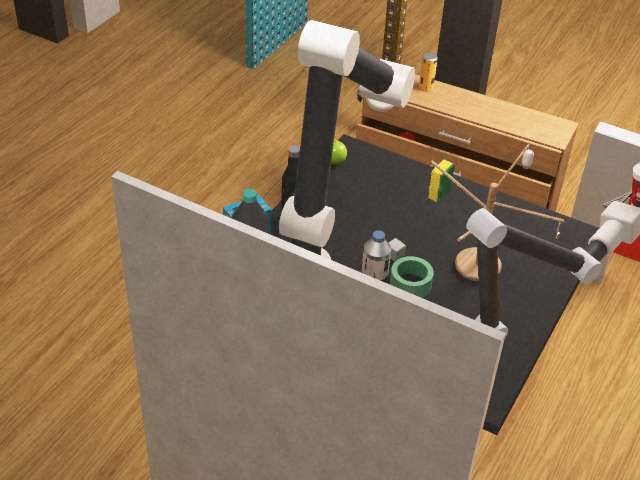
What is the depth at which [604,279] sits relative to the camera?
377.3cm

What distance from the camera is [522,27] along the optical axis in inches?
201.27

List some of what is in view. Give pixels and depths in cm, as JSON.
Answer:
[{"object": "block", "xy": [397, 249], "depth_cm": 251.9}, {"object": "sponge", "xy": [441, 182], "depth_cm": 245.5}]

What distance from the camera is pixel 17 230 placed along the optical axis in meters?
3.846

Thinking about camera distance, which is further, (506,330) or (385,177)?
(385,177)

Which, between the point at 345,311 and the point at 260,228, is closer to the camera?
the point at 345,311

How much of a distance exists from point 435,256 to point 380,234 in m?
0.220

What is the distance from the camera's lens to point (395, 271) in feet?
8.019

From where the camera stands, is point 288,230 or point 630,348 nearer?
point 288,230

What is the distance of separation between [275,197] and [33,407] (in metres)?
1.315

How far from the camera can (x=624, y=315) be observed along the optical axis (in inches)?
143.23

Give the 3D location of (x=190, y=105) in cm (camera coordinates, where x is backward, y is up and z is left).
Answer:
(-449.7, 60.3, 58.1)

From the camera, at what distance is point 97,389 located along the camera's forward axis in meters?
3.296

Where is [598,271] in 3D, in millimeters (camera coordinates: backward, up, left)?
(-2100, -66, -583)

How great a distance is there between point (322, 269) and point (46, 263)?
2181 mm

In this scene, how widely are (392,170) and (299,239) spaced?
53.5 centimetres

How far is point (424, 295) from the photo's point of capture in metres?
2.448

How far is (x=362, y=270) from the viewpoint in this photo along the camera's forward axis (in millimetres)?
2476
